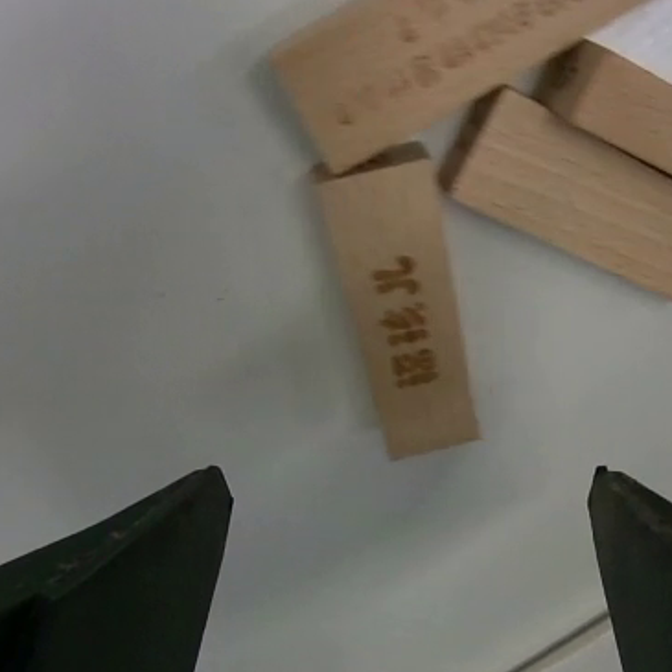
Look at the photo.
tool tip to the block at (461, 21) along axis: 5.6 cm
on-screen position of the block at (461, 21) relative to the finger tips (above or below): above
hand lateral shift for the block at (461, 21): right by 1.2 cm
